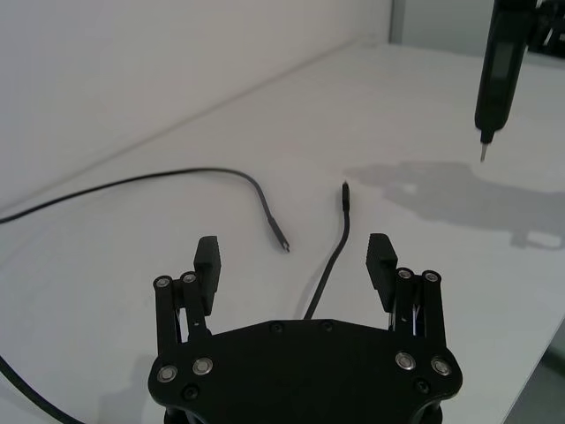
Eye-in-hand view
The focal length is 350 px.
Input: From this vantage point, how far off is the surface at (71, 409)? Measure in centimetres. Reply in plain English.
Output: 21.7 centimetres or so.
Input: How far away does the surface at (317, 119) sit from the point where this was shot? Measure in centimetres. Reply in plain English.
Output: 50.1 centimetres, roughly.
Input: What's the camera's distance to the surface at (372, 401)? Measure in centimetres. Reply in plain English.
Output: Approximately 9.1 centimetres.
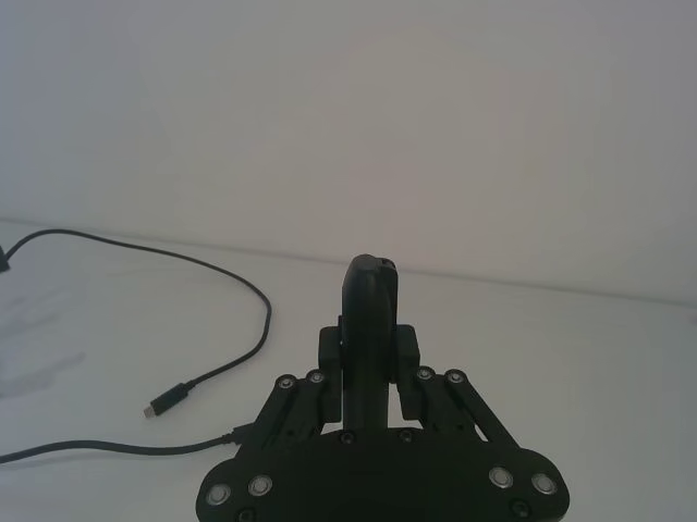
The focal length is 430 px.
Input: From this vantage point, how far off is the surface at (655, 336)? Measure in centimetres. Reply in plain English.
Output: 40.0 centimetres or so.
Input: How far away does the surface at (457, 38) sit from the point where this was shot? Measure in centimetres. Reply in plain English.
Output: 41.6 centimetres, roughly.
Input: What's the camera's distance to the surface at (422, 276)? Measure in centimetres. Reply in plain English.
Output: Approximately 49.6 centimetres.
